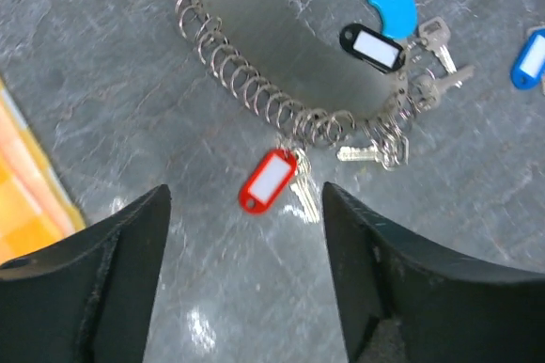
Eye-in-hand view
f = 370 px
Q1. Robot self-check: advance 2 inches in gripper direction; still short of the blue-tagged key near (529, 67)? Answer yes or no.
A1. yes

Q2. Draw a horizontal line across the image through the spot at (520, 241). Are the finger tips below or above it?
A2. In the image, the finger tips are above the spot at (520, 241).

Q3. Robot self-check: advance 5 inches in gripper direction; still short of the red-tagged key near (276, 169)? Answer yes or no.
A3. no

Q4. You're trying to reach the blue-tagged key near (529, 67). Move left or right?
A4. The blue-tagged key near (529, 67)? right.

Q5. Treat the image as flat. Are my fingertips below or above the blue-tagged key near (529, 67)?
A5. In the image, the fingertips are below the blue-tagged key near (529, 67).

